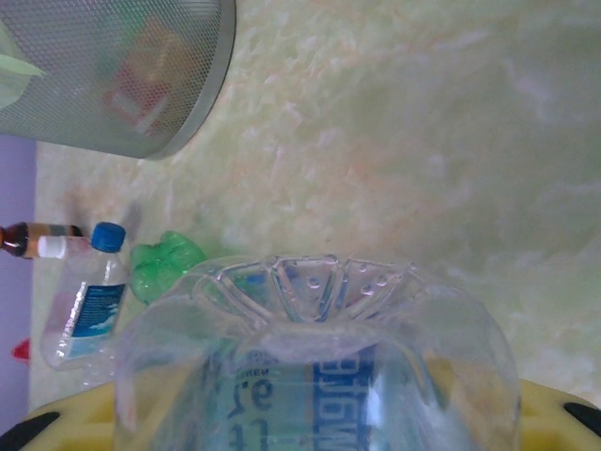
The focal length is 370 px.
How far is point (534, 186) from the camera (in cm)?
17.5
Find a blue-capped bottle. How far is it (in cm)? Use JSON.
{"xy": [86, 304], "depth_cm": 36.6}
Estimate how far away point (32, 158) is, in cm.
69.0
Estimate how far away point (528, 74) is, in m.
0.18
